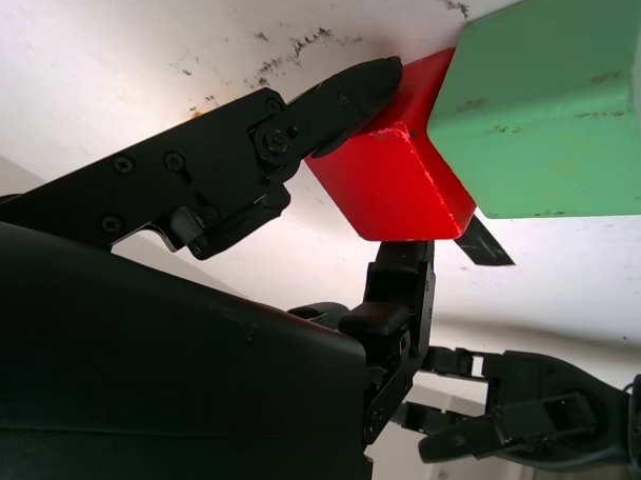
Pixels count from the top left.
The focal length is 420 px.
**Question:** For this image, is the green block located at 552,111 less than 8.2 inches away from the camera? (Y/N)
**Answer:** Y

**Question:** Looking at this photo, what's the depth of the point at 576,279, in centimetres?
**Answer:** 25 centimetres

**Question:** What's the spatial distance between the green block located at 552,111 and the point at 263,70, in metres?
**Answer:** 0.14 metres

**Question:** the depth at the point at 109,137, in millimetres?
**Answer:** 352 millimetres

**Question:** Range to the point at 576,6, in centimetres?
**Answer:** 10 centimetres

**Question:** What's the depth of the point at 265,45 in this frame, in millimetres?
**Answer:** 180 millimetres

